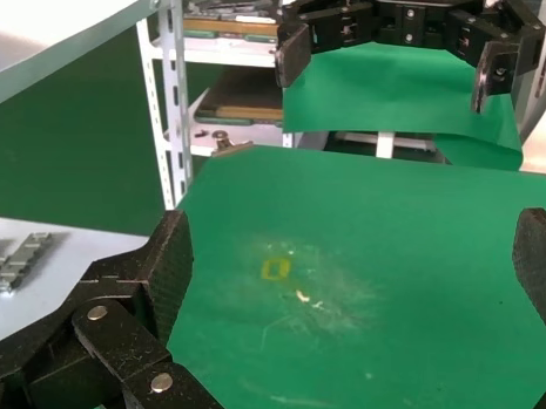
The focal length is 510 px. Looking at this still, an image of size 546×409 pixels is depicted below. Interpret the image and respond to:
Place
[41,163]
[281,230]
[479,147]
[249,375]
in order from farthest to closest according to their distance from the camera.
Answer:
[41,163] > [479,147] > [281,230] > [249,375]

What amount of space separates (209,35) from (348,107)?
69.3 centimetres

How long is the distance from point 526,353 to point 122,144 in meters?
2.513

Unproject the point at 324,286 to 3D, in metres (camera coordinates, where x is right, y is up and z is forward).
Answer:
(0.062, -0.096, 0.598)

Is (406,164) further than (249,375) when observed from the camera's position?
Yes

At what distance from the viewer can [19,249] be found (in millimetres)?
846

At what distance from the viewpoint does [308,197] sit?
74.9 centimetres

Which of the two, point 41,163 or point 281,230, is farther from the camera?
point 41,163

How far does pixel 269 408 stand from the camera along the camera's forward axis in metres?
0.472

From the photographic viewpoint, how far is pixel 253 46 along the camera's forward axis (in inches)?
72.35

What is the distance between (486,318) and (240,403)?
0.942ft

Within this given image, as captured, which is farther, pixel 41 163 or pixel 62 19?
pixel 41 163

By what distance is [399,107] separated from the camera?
1.487 metres

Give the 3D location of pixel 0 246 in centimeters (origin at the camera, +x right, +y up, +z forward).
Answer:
(-43.9, -6.8, 86.5)

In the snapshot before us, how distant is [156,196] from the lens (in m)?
2.368

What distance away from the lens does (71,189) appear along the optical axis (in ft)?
7.929

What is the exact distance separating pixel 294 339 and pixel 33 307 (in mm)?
424

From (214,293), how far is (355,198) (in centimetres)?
27.0

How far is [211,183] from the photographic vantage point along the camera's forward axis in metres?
0.776

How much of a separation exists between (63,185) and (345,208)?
6.623 feet

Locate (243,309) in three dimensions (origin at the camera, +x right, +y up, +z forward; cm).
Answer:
(-3.1, -11.6, 56.9)

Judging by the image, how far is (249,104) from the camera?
7.005ft

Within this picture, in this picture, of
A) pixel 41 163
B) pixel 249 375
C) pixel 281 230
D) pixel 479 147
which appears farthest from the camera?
pixel 41 163
